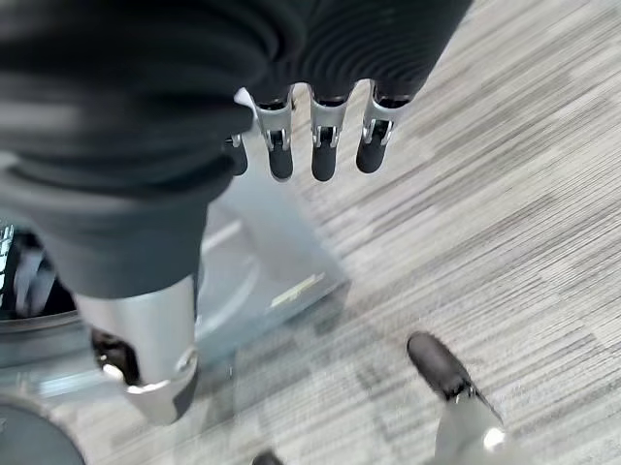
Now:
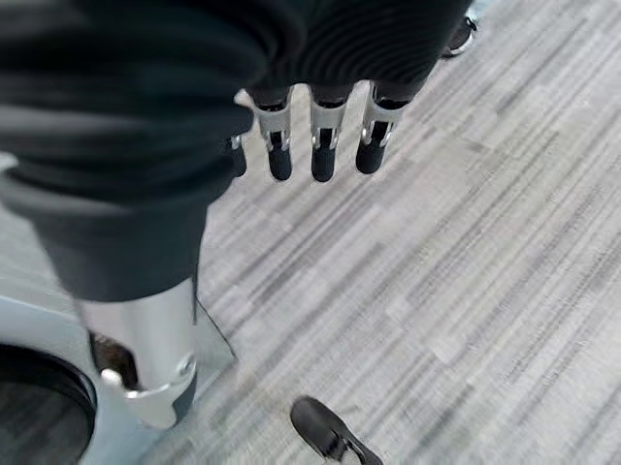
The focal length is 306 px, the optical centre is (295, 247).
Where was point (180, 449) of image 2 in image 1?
[282, 348]
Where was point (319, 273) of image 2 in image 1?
[462, 213]
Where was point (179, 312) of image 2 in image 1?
on the gripper
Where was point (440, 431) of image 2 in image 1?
[578, 409]
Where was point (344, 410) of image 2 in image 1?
[467, 360]
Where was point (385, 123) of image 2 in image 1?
on the gripper
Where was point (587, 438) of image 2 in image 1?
out of view
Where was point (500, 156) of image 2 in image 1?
out of view
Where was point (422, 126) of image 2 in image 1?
out of view
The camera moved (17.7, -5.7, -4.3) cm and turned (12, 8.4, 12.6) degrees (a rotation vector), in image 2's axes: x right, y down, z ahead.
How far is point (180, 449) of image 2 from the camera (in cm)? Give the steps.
In image 1: (282, 348)
Lens distortion: small
Corrected for the turn = (282, 348) rotated by (-12, -8.4, -12.6) degrees = (266, 433)
Disparity in x = 266 - 180 = 86 px
Pixels from centre = 266 - 295 = -29 px
Depth = (focal length * move right - pixels from centre * move ahead) / disparity = (306 * 17.7 - (-29) * (-4.3)) / 86 = (5416.2 - 124.7) / 86 = 5291.5 / 86 = 61.5 cm
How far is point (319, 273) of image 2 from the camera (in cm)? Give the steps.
In image 1: (462, 213)
Lens distortion: small
Corrected for the turn = (462, 213) rotated by (-12, -8.4, -12.6) degrees = (403, 249)
Disparity in x = 403 - 319 = 84 px
Pixels from centre = 403 - 295 = 108 px
Depth = (focal length * move right - pixels from centre * move ahead) / disparity = (306 * 17.7 - 108 * (-4.3)) / 84 = (5416.2 - (-464.4)) / 84 = 5880.6 / 84 = 70.0 cm
